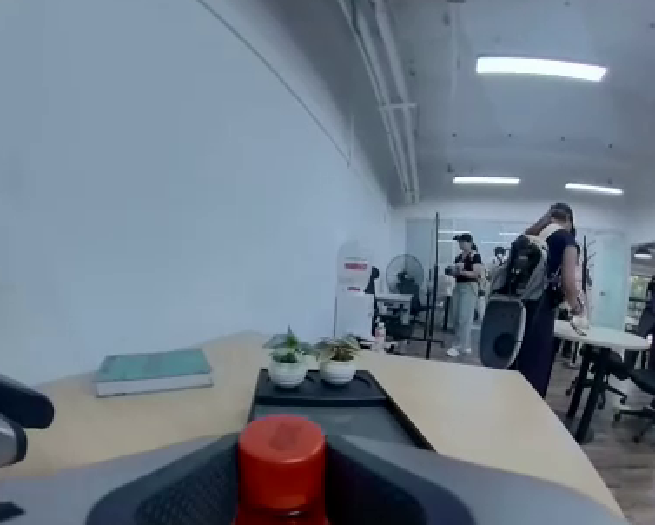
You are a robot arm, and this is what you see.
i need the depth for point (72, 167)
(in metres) It's roughly 0.464 metres from the lens.
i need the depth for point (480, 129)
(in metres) It's roughly 3.982 metres from the lens.
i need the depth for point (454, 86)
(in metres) It's roughly 2.537 metres from the lens.
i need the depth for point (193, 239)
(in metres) It's roughly 0.861 metres from the lens.
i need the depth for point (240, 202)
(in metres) It's roughly 1.120 metres from the lens.
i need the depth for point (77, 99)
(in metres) It's roughly 0.457 metres from the lens.
